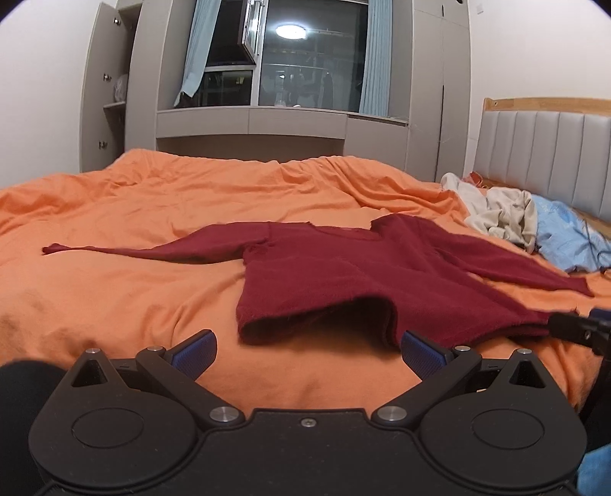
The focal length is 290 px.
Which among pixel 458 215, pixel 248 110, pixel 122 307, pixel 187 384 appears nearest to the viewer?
pixel 187 384

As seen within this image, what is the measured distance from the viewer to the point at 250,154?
6.443 ft

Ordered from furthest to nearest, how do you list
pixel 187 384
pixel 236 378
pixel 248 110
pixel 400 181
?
pixel 248 110, pixel 400 181, pixel 236 378, pixel 187 384

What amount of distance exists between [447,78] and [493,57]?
445 mm

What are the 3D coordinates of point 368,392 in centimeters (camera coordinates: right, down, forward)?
(3.7, 8.2, 16.5)

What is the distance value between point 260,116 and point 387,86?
3.899ft

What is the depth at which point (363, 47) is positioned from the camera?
225.8 cm

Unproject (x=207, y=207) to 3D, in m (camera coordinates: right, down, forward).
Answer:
(-0.295, -0.159, 0.779)

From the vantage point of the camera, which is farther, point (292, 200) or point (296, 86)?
point (296, 86)

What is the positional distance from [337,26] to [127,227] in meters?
2.880

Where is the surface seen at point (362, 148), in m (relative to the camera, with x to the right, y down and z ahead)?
(0.377, -0.803, 1.885)

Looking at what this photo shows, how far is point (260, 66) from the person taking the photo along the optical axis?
2.141 metres

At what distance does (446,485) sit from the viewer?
0.035m

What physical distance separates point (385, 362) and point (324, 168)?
970 mm

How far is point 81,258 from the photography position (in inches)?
9.46

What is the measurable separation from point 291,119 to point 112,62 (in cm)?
161.5

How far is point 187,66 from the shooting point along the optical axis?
71.67 inches

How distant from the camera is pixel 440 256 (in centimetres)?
50.0

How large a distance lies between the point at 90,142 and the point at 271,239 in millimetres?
2028

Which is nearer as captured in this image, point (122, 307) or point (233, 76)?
point (122, 307)

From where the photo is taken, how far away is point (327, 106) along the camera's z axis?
8.257 ft

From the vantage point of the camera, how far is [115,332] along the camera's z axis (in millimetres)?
169

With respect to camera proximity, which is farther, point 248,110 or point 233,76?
point 233,76
